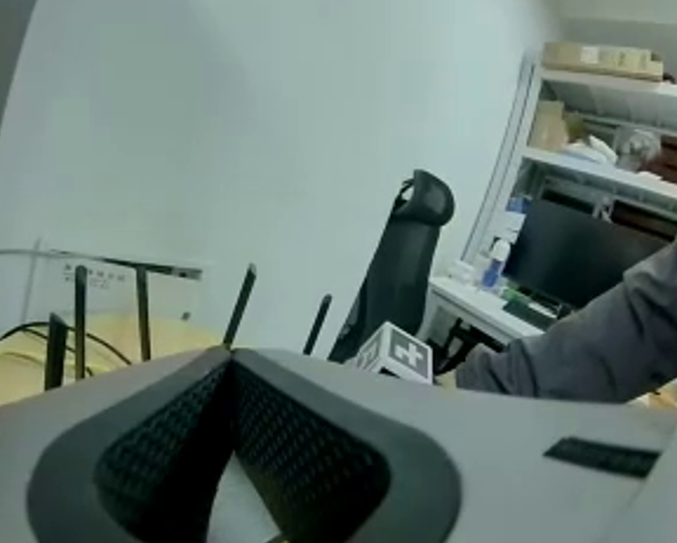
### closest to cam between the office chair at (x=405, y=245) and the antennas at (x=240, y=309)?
It's the antennas.

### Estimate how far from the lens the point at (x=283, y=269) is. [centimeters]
Roughly 81.5 centimeters from the viewpoint.

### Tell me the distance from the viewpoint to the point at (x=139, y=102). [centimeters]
I'd say 43.8 centimeters.

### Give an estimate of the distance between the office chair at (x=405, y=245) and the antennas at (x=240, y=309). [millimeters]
929 millimeters or so.

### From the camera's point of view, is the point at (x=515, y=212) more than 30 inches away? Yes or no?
yes

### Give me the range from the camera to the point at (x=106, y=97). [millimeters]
About 402 millimeters.

